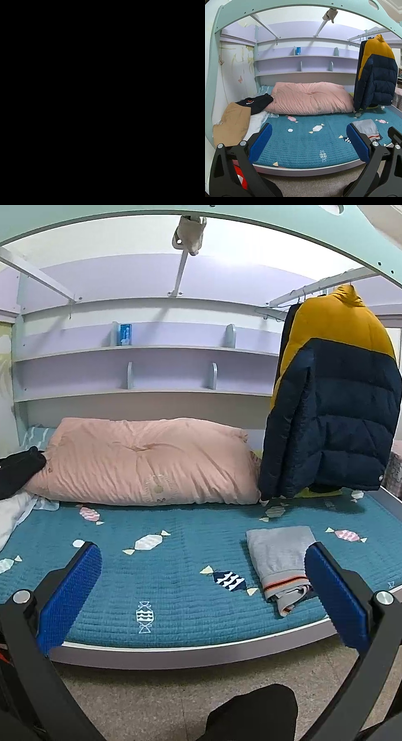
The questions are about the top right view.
[request] Pick the farther one: the black garment seen at (258, 103) or the teal bed cover seen at (303, 144). Answer in JSON.
[reply] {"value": "black garment"}
[request] Say the depth of the white garment seen at (255, 125). (in cm) Answer in JSON.
[reply] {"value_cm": 74.8}
[request] How far do you reckon the teal bed cover seen at (303, 144) is from the folded grey garment seen at (367, 129)? (in cm) Answer in JSON.
[reply] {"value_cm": 54.0}
[request] Please compute the straight-line distance between the black garment seen at (258, 103) and the white garment seen at (255, 125). (in cm) Answer in JSON.
[reply] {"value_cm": 27.2}
[request] Depth check: is the folded grey garment seen at (367, 129) in front of the pink duvet seen at (309, 98) from the camera's point of view? Answer in JSON.
[reply] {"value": true}
[request] Which lies at a shorter distance from the camera: the surface at (231, 120) or the surface at (356, 40)? Answer in JSON.
[reply] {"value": "surface at (231, 120)"}
